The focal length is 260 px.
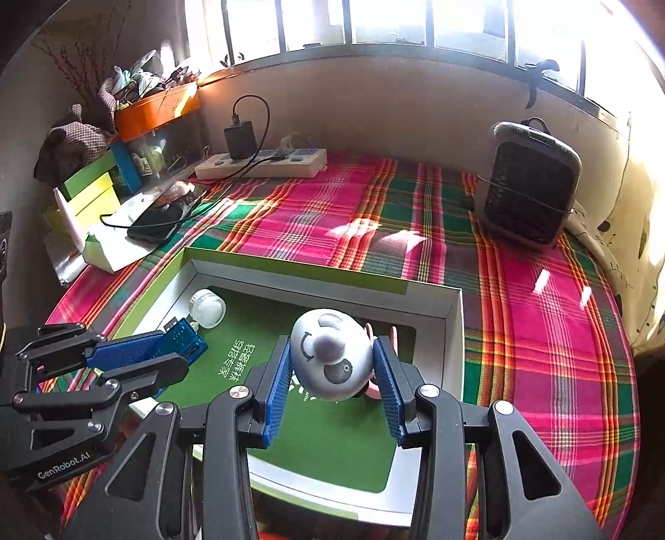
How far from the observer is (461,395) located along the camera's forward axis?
4.32 inches

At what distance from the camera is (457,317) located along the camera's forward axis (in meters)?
0.15

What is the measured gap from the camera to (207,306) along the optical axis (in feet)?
0.58

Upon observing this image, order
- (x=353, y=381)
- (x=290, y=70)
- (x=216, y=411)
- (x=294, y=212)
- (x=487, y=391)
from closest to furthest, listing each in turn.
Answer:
(x=216, y=411) < (x=353, y=381) < (x=487, y=391) < (x=294, y=212) < (x=290, y=70)

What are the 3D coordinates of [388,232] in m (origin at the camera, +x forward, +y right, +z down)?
(0.263, 0.061, -0.048)

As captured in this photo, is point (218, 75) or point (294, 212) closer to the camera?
point (294, 212)

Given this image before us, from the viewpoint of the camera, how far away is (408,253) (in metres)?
0.24

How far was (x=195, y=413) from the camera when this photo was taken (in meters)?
0.07

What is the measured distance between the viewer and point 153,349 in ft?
0.42

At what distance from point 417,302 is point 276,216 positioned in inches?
7.72

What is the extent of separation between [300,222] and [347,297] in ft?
0.42

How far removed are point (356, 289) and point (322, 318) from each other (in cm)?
7.1

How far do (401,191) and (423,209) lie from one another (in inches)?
2.07

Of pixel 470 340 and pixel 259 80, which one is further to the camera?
pixel 259 80

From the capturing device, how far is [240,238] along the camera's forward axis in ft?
0.90

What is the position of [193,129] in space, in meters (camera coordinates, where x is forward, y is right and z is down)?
(0.494, -0.346, -0.375)

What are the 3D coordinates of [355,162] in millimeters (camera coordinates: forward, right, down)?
(410, 43, -202)

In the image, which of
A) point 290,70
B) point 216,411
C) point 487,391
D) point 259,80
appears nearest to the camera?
point 216,411

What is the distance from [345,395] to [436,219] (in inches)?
9.59

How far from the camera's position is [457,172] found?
37.4 centimetres

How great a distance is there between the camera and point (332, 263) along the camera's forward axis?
0.24 m

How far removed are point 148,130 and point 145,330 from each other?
18.34 inches

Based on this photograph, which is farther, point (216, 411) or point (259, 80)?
point (259, 80)
